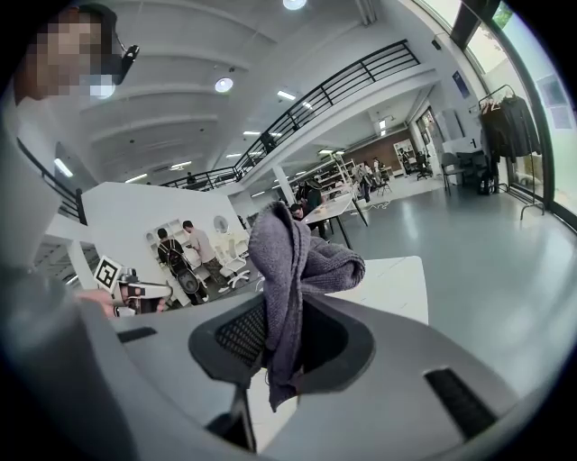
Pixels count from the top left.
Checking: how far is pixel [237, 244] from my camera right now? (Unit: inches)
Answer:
Roughly 163.4 in.
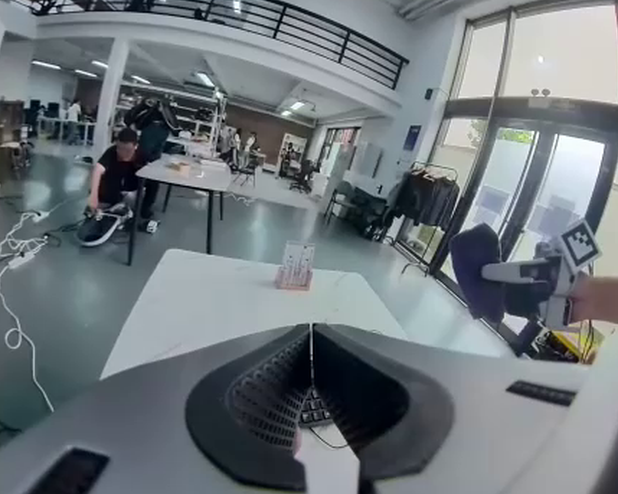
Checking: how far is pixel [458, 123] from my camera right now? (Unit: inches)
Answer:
Roughly 110.3 in.
